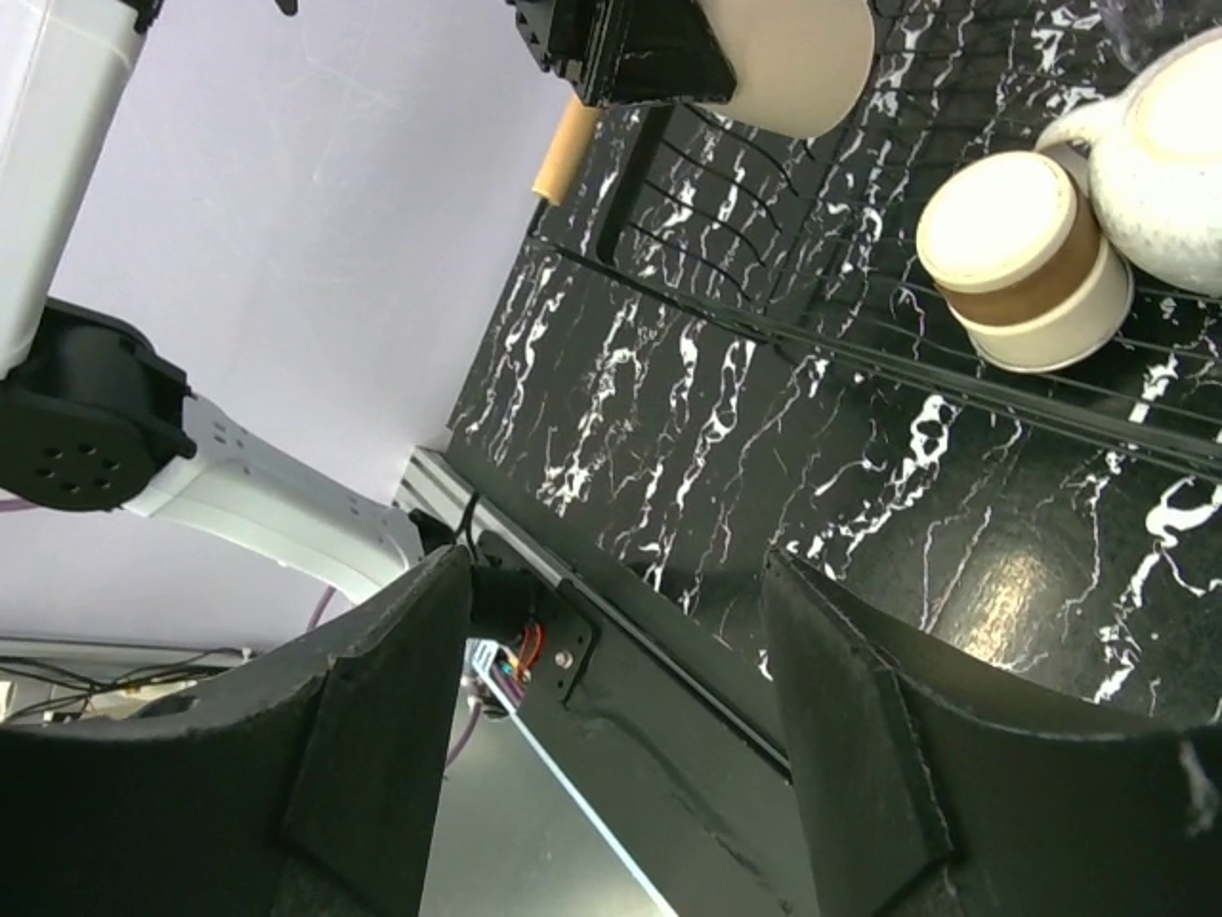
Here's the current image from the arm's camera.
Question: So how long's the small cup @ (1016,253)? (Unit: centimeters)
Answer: Maybe 10.7 cm.

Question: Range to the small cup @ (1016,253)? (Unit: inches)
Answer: Approximately 12.2 in.

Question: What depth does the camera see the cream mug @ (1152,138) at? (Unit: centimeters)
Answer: 28.5 cm.

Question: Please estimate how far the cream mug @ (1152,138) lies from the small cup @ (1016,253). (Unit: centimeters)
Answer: About 6.0 cm apart.

